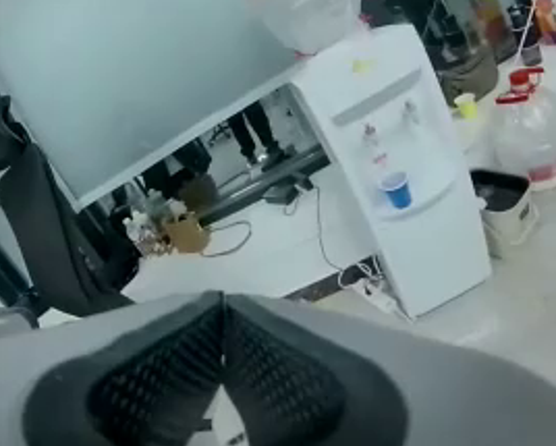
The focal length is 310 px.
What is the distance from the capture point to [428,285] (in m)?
0.976

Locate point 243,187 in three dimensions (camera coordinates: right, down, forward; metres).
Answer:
(-0.162, -0.167, 1.504)

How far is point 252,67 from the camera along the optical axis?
47.50 inches

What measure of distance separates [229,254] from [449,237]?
755 millimetres

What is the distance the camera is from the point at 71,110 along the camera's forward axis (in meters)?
1.207

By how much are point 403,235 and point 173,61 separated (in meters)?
1.093

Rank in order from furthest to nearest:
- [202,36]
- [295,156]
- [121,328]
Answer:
[295,156] > [202,36] > [121,328]

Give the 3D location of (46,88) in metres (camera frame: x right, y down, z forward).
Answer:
(-1.097, -0.600, 1.138)

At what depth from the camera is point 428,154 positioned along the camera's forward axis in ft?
2.586

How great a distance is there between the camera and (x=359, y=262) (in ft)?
4.172

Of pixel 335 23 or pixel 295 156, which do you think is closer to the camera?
pixel 335 23

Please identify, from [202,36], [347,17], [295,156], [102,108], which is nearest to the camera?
[347,17]

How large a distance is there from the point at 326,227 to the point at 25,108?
1.529 meters

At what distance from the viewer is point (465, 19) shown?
136.5cm

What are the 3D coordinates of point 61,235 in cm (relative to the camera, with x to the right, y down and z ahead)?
(-53.9, 5.6, 68.9)

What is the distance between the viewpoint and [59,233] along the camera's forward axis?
687mm

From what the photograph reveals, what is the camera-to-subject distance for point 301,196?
4.114 feet

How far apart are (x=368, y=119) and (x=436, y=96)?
0.175 m

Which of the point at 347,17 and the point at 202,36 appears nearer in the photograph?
the point at 347,17

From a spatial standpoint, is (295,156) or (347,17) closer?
(347,17)

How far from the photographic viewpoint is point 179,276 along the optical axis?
1.269 m

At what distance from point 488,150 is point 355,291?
2.355 feet

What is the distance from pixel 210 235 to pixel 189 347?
52.15 inches
